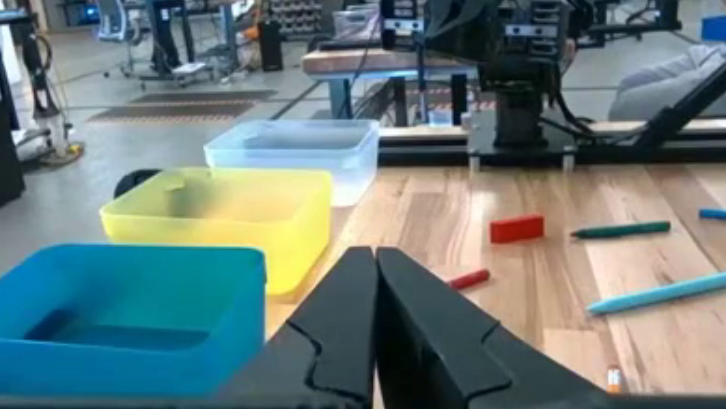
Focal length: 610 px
Input: Which sideways move, left or right, gets the gripper away from the blue pen at x=689, y=288?
Output: left
Input: Should the robot move its gripper left or right to get away from the teal-blue bin at x=112, y=320?
Output: right
Input: Would the fingertips undershoot the level of the blue pen at x=689, y=288 were the gripper moved 60 cm forward along its axis? Answer yes or no.
Output: no
